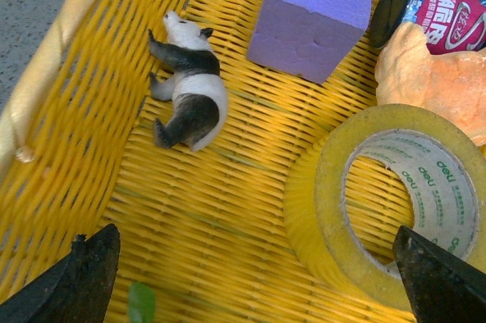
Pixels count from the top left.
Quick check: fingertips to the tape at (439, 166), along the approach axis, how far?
8.8 centimetres
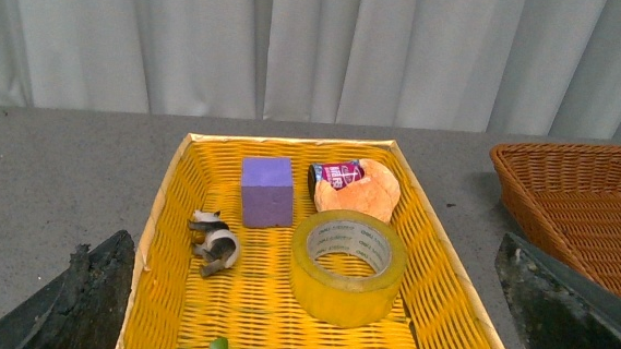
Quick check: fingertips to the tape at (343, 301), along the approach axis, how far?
19.0 centimetres
